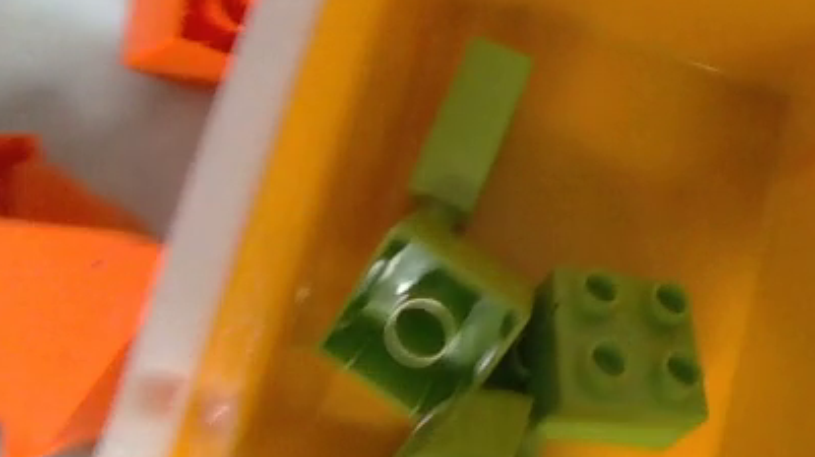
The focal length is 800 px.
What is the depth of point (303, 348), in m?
0.14
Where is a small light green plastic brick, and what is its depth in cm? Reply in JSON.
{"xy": [478, 106], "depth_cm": 17.6}
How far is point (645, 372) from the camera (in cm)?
15.7
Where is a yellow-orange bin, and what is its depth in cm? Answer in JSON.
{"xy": [769, 35], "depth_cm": 18.9}
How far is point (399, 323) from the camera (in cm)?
15.4
